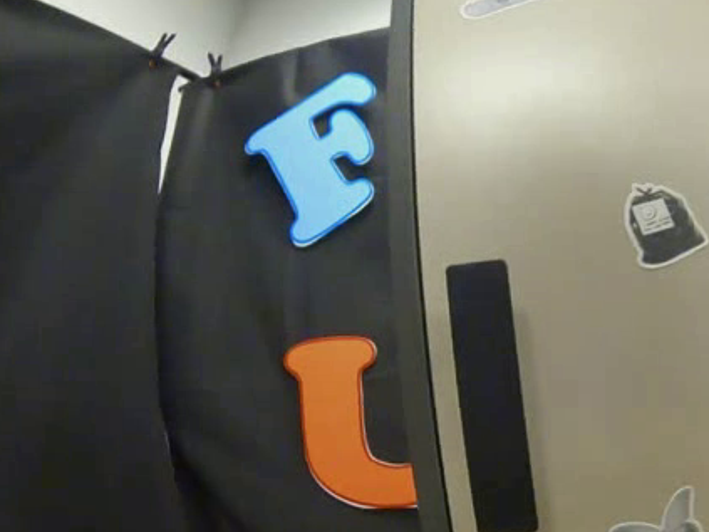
Which has the larger distance to the camera, the spot at pixel 527,208 or the spot at pixel 232,135?
the spot at pixel 232,135

What's the camera depth reading for the spot at pixel 302,183 in cm? Roughly is fine.
93cm

Let me know whether the spot at pixel 139,354 is farther from the camera than 40cm. True or false?
true

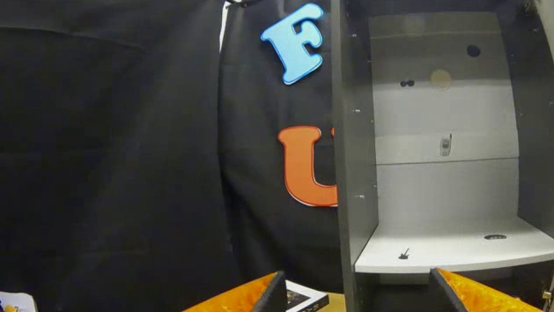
Which has the larger distance to the camera, the spot at pixel 395,167 or the spot at pixel 202,2?
the spot at pixel 202,2

What's the camera depth reading for the spot at pixel 205,47 in cm? Roughly is fine.
104cm

Let me know whether the spot at pixel 287,246 is farther from the camera than 200cm. True or false?
false

